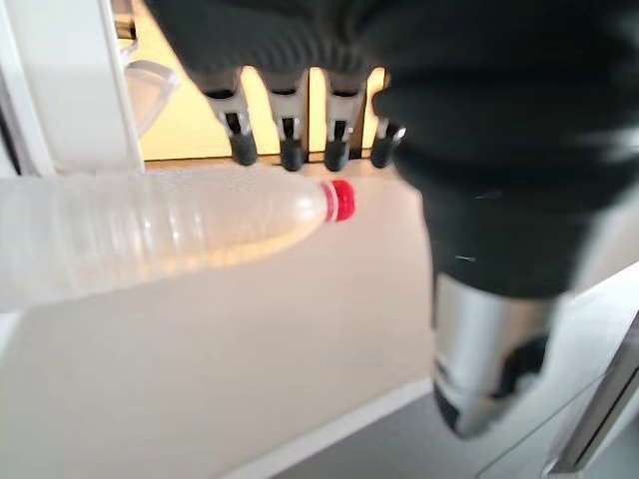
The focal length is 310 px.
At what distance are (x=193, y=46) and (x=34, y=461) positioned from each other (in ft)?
0.556

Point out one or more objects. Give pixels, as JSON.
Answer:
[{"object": "water bottle", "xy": [150, 235]}]

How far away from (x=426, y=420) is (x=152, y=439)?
0.456ft

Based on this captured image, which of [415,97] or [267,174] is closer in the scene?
[415,97]

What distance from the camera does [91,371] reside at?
0.172 meters

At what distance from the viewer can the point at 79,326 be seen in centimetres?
20.4

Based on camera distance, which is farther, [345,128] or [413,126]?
[345,128]

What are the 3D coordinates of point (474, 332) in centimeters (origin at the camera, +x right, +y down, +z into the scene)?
(3.8, 1.9, 8.1)

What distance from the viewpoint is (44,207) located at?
0.367 feet

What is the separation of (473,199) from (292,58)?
0.187 ft

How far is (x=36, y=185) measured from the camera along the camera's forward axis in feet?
0.378

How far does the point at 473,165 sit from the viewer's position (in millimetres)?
61

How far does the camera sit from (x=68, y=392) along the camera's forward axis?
15.9 centimetres

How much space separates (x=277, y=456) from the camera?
5.19 inches

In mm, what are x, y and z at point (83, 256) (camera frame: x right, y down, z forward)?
(-90, 0, 115)

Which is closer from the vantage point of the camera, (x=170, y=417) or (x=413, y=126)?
(x=413, y=126)

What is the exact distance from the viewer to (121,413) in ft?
0.489
